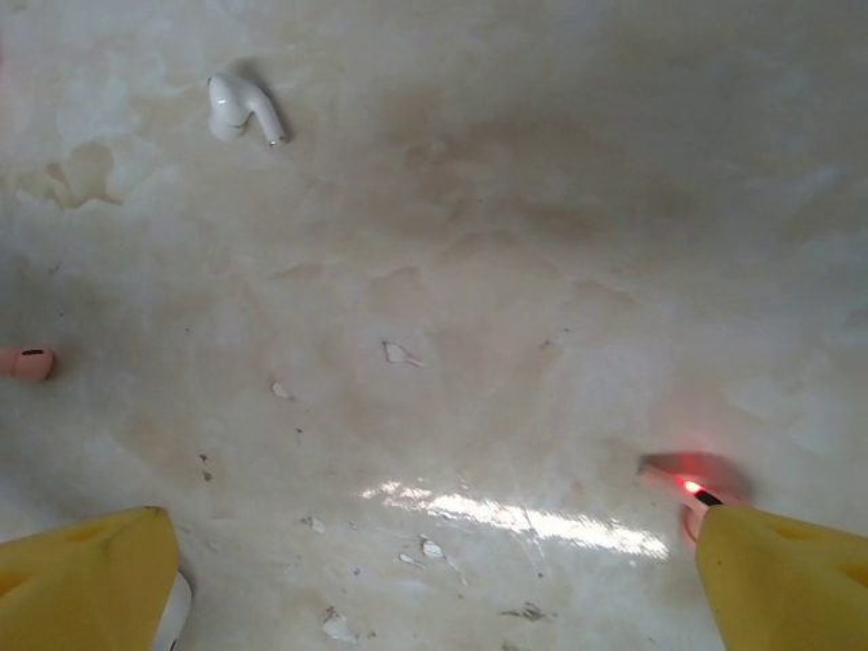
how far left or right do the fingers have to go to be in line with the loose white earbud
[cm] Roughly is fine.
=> 7cm to the left.
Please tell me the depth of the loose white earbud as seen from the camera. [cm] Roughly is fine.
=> 19cm.
